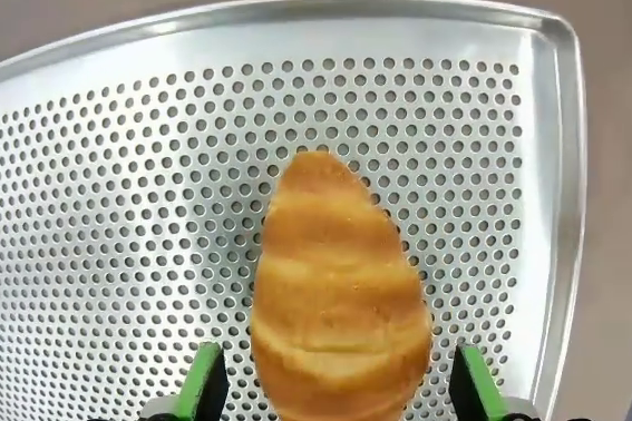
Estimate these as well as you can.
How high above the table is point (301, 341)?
Roughly 5.0 cm.

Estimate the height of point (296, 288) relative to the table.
Roughly 4.4 cm.

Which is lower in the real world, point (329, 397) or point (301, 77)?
Point (301, 77).

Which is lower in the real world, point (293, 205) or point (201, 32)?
Point (201, 32).

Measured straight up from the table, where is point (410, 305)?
Roughly 4.1 cm.

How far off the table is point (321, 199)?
Roughly 3.4 cm.

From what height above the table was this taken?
Roughly 16.8 cm.

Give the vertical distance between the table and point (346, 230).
Roughly 3.9 cm.

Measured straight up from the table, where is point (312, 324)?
Roughly 4.9 cm.

